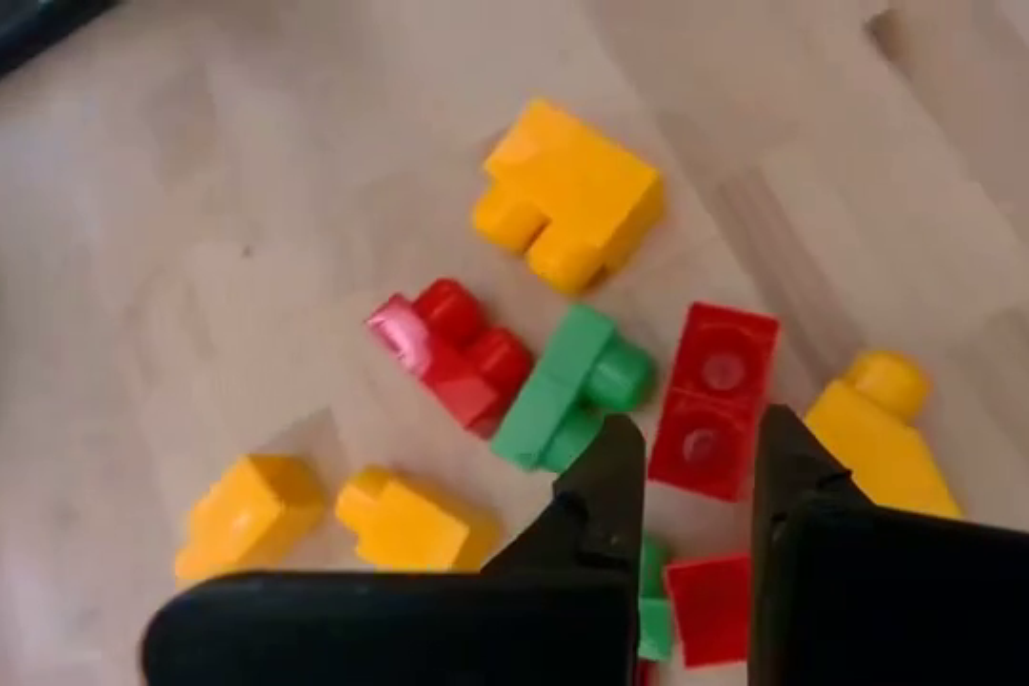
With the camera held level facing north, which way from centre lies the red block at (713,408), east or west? east
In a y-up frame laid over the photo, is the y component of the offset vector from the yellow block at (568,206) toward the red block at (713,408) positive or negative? negative
